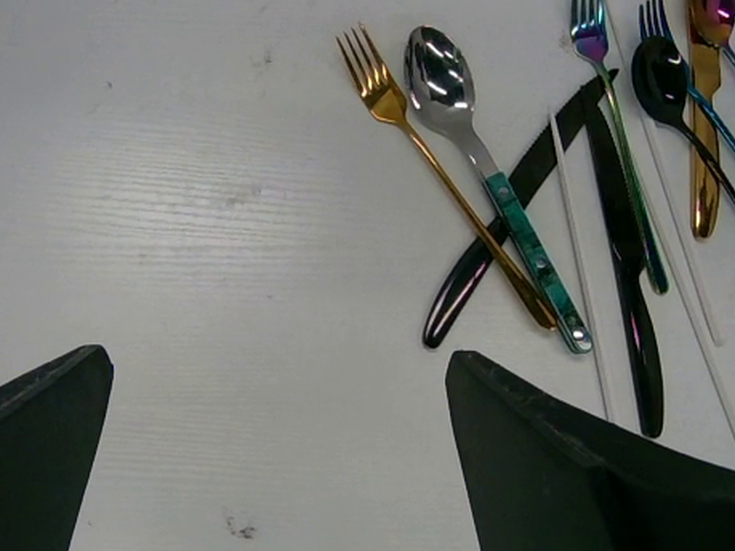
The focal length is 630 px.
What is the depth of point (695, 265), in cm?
37.5
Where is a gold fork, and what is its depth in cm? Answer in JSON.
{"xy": [380, 92], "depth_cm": 37.5}
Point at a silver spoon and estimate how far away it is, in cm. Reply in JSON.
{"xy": [441, 87], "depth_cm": 36.1}
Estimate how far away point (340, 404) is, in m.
0.35
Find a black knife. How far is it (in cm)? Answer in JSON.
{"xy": [622, 228], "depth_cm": 37.4}
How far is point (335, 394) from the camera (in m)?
0.35
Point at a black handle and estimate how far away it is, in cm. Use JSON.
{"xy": [644, 353], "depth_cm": 36.3}
